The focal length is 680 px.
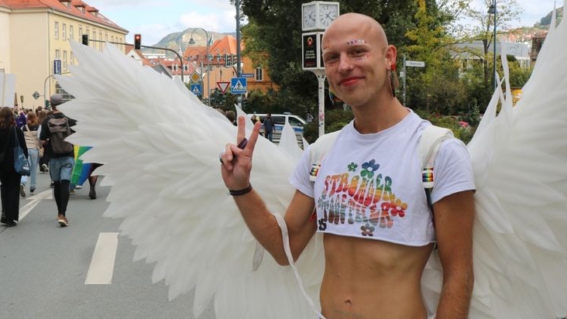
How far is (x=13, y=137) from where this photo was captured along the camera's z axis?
10412 millimetres

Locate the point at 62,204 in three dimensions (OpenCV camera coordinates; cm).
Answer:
(-342, 69, 1037)

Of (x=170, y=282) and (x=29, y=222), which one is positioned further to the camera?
(x=29, y=222)

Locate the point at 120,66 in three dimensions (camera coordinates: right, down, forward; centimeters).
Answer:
(-56, -32, 230)

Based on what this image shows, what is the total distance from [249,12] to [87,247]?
69.4 feet

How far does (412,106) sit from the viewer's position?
33.1 m

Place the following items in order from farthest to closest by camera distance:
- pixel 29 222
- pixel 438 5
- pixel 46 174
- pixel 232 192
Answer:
pixel 438 5
pixel 46 174
pixel 29 222
pixel 232 192

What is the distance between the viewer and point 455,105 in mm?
32630

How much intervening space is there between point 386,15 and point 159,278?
976 inches

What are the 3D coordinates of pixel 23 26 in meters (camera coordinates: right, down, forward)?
(-25.83, -13.21, 65.84)

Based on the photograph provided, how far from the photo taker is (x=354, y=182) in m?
2.08

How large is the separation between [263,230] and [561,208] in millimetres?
873

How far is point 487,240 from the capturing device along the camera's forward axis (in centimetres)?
201

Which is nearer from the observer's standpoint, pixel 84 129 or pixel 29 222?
pixel 84 129

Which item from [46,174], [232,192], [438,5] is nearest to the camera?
[232,192]

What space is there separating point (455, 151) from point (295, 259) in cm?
73

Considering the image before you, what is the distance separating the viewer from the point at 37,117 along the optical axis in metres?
19.0

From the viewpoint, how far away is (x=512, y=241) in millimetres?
1961

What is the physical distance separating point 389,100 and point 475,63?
2025 inches

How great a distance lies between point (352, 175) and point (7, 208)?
9.26 m

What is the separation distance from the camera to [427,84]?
34.6 metres

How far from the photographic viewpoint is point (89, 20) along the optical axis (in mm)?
77352

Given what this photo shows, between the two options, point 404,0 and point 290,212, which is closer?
point 290,212
